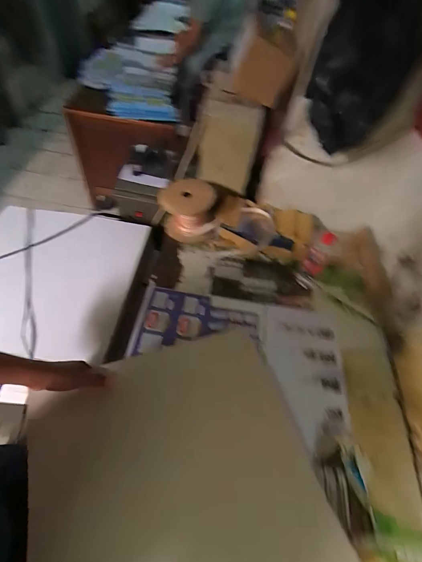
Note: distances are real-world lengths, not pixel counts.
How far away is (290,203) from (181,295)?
1.472 feet

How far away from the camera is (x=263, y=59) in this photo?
82.2 centimetres

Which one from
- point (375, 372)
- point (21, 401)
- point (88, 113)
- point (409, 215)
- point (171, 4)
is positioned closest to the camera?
point (375, 372)

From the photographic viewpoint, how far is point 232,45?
1233mm

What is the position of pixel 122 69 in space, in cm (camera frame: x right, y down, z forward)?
(-48.5, -116.4, 161.2)

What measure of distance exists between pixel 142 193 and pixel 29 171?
6.120 feet

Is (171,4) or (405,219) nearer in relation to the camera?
(405,219)

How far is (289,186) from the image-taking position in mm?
841

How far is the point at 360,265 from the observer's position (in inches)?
30.54

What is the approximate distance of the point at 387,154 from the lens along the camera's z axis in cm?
67.7

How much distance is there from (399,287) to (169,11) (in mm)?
2035

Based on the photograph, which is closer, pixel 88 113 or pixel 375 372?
pixel 375 372

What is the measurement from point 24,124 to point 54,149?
318mm

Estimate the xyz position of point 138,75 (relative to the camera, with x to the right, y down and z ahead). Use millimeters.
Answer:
(-404, -1148, 1630)

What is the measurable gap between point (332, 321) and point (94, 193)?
188.8 cm

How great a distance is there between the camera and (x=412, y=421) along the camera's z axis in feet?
1.960

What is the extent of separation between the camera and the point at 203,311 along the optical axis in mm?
725

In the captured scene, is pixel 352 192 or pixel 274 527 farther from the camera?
pixel 352 192

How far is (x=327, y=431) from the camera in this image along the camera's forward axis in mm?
595

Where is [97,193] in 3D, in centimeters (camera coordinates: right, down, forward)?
(-79.6, -61.3, 204.5)

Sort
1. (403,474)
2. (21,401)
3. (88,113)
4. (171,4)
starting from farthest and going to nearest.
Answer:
1. (171,4)
2. (88,113)
3. (21,401)
4. (403,474)

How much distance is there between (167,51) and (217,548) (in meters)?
1.956

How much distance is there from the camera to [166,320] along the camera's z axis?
71.8cm
